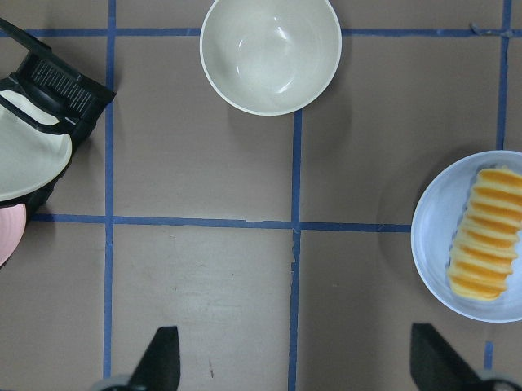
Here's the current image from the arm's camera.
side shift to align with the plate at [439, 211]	Right 0.200 m
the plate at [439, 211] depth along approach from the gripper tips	0.306 m
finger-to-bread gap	0.352 m
